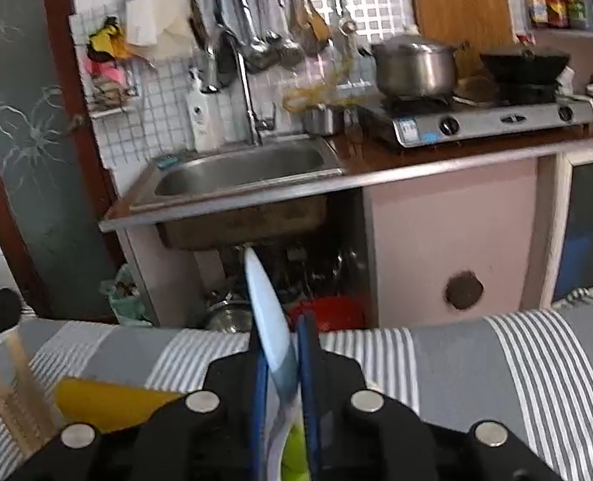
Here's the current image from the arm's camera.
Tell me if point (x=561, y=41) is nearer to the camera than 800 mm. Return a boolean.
False
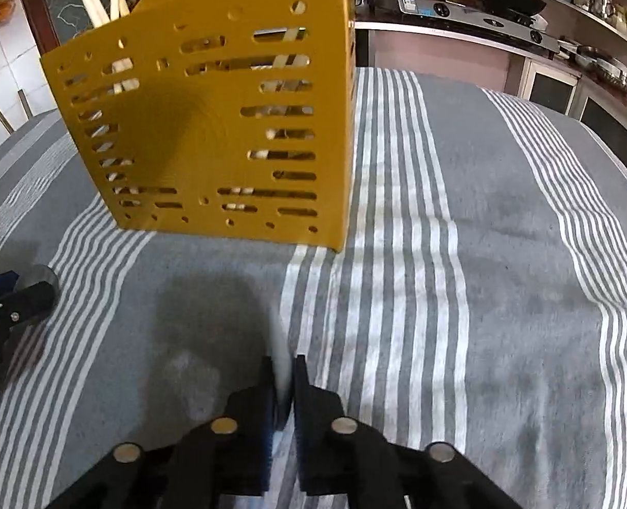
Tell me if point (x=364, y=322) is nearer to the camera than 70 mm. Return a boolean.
False
